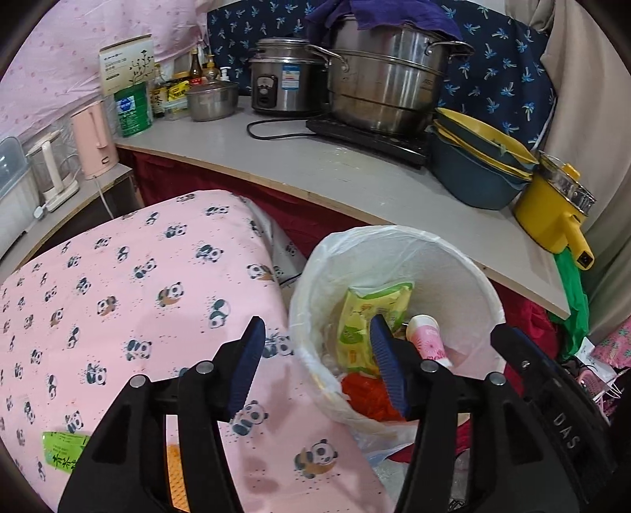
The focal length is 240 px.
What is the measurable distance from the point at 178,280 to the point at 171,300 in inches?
1.12

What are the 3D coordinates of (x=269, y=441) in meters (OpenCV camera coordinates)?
(-0.038, 0.150, 0.152)

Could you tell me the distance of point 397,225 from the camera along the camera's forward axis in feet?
0.992

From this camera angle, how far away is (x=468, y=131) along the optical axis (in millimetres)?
302

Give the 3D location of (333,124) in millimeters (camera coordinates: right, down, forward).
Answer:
(37, -293, 486)

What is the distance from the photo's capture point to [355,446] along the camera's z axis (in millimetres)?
158

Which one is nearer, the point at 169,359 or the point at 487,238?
the point at 169,359

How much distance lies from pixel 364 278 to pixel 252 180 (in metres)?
0.245

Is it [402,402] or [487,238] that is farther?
[487,238]

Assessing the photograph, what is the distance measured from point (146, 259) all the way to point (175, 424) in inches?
8.62

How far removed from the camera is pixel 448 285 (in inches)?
12.08

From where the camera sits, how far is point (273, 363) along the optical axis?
201 mm

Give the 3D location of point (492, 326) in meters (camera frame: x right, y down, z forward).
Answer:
(0.211, 0.085, 0.226)

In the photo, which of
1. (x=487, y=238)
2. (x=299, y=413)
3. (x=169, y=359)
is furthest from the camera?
(x=487, y=238)

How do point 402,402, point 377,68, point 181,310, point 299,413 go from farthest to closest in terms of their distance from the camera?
point 377,68 > point 181,310 > point 299,413 > point 402,402

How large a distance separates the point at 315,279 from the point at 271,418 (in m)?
0.146

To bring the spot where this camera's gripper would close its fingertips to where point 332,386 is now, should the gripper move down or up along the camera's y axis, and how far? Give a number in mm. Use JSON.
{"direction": "down", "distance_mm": 74}

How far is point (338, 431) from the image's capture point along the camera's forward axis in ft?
0.535

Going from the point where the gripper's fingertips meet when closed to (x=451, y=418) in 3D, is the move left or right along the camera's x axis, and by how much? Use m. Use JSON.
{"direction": "right", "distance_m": 0.038}

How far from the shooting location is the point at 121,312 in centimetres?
21.7

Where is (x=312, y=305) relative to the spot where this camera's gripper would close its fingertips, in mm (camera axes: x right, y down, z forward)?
(-4, 17, 118)

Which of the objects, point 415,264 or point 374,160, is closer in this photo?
point 415,264

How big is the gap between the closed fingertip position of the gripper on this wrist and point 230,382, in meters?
0.067

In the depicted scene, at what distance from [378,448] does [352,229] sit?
0.262 meters

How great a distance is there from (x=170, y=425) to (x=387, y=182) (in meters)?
0.457

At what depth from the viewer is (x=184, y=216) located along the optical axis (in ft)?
1.100

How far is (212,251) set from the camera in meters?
0.290
